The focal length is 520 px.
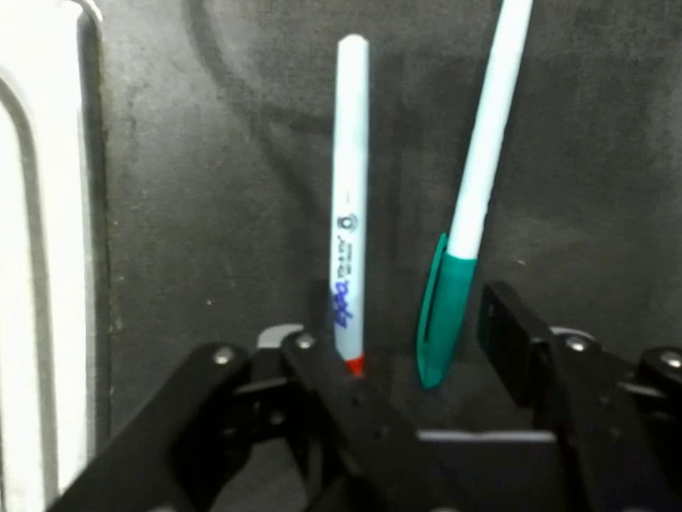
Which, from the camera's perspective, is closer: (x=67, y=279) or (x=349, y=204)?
(x=349, y=204)

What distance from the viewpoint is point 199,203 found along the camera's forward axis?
186 millimetres

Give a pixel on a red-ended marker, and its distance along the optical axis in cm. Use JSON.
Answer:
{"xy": [351, 192], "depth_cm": 14.8}

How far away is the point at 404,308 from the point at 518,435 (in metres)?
0.101

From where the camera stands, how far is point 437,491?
0.237 ft

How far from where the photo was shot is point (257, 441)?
11.8 cm

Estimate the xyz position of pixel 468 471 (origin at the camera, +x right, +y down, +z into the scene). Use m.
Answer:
(0.021, 0.035, 0.086)

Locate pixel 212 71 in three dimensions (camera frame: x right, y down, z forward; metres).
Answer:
(-0.043, -0.061, 0.172)

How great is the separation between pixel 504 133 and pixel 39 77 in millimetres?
154

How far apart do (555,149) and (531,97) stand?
0.064 feet

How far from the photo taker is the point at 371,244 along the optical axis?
0.624 ft

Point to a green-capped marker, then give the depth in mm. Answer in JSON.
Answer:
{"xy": [477, 195], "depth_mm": 173}

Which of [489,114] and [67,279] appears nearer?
[489,114]

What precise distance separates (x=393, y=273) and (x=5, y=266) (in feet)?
0.481

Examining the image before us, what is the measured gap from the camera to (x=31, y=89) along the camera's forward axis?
17.1 centimetres

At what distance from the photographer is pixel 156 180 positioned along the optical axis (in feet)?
0.601

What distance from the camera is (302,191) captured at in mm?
184

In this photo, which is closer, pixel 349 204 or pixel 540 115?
pixel 349 204

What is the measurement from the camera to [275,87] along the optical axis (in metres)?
0.173
